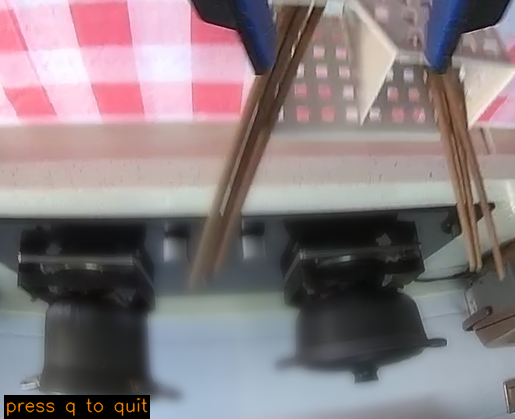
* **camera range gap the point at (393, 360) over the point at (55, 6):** 35 centimeters
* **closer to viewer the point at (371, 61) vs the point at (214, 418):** the point at (371, 61)
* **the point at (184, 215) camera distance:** 53 centimeters
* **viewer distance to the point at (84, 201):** 48 centimeters
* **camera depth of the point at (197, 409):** 93 centimeters
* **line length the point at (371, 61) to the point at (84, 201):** 36 centimeters
